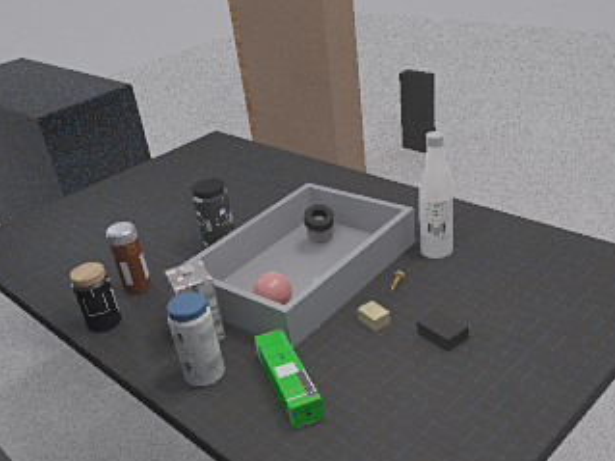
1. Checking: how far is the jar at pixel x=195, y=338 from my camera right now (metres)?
around 0.97 m
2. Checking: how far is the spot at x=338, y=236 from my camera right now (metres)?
around 1.37 m
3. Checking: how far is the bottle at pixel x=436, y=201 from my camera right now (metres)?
around 1.20 m
